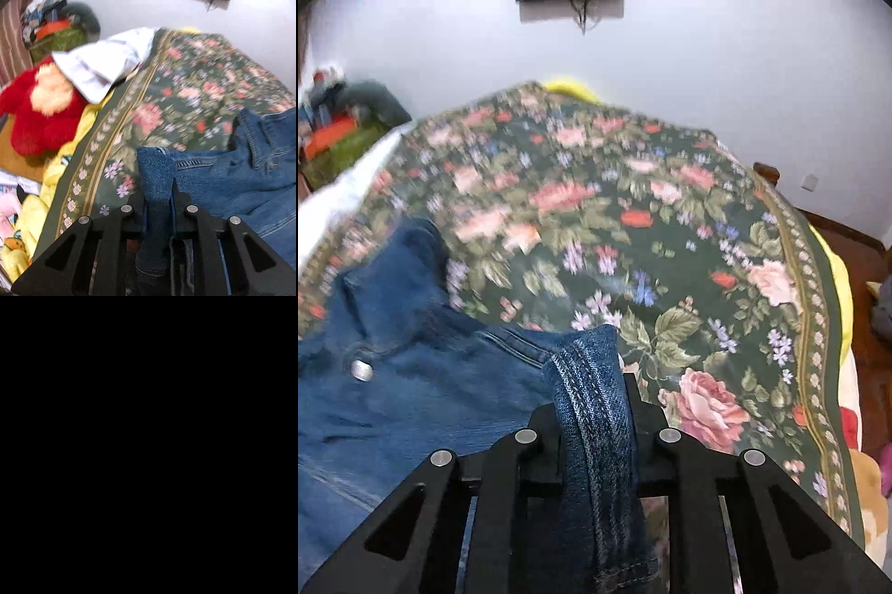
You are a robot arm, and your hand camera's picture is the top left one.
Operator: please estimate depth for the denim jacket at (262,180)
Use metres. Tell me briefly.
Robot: Measured from the camera, the denim jacket at (262,180) is 0.153 m away.
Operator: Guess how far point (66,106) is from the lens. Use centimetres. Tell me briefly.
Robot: Measured from the camera, point (66,106) is 24.1 cm away.
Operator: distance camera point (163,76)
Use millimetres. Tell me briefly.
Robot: Point (163,76) has a depth from the camera of 286 mm.
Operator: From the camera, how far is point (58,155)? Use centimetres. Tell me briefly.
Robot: Along the camera's viewing axis, point (58,155) is 19.3 cm out.
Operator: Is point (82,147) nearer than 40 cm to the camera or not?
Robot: Yes.
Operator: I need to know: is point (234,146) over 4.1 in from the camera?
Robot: Yes.
